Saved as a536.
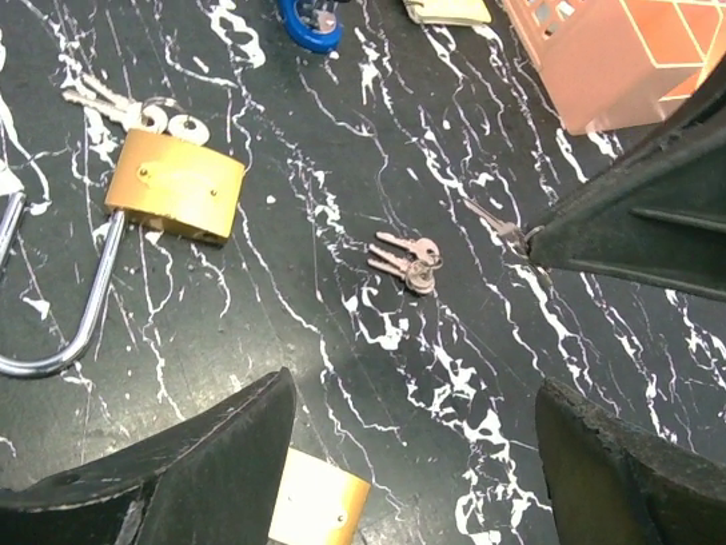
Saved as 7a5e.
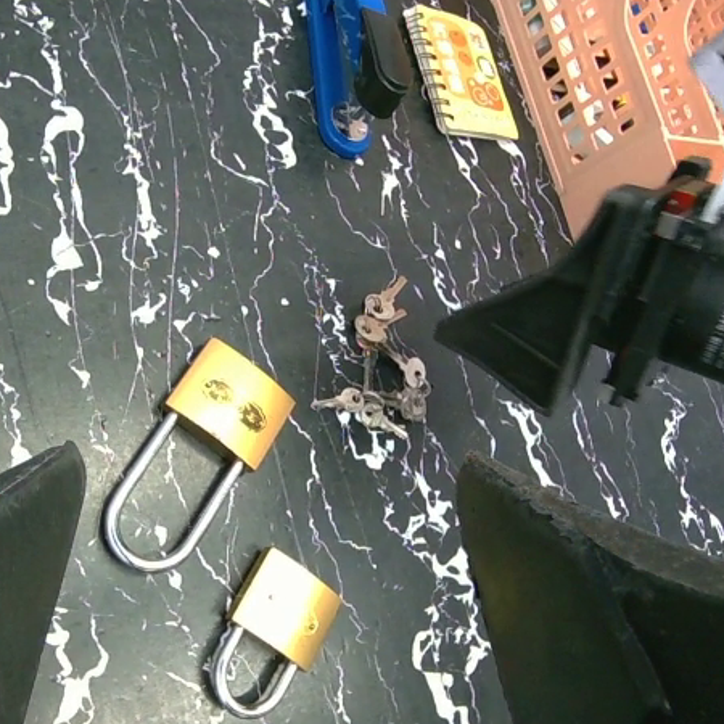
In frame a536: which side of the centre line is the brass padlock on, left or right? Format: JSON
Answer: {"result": "left"}
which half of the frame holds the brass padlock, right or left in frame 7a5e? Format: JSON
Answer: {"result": "left"}
